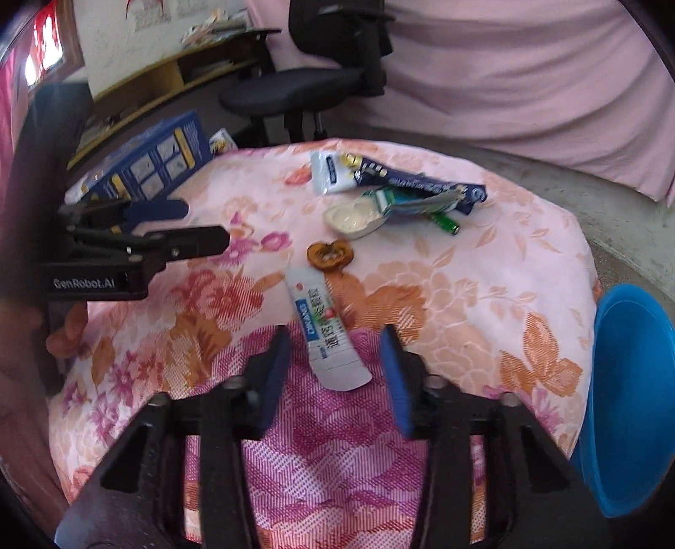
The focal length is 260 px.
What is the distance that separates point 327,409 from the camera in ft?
0.334

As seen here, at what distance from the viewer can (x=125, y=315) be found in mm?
143

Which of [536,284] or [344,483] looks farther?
[536,284]

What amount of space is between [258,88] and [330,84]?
0.730ft

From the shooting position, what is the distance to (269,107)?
51.9cm

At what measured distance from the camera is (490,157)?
0.837m

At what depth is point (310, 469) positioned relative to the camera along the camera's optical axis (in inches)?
3.34

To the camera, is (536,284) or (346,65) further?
(346,65)

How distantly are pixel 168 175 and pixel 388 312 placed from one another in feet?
0.914

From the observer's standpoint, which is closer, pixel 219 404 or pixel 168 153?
pixel 219 404

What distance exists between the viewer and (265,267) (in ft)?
0.531

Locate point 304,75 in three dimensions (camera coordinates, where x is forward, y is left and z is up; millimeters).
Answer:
(587, 80, 549)

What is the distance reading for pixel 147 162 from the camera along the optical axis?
21.2 centimetres

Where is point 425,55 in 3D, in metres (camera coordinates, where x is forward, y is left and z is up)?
(0.626, -0.320, 0.736)

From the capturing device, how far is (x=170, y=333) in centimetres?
12.7

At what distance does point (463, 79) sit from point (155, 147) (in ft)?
2.996

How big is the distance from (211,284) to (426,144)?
1094 mm

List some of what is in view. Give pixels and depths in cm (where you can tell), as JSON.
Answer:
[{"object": "blue plastic basin", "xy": [625, 401]}, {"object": "pink floral cloth", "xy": [485, 295], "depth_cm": 14.6}, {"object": "small brown dried fruit slice", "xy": [329, 254], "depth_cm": 16.4}, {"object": "cream-coloured plastic lid", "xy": [352, 217], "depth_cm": 18.2}]
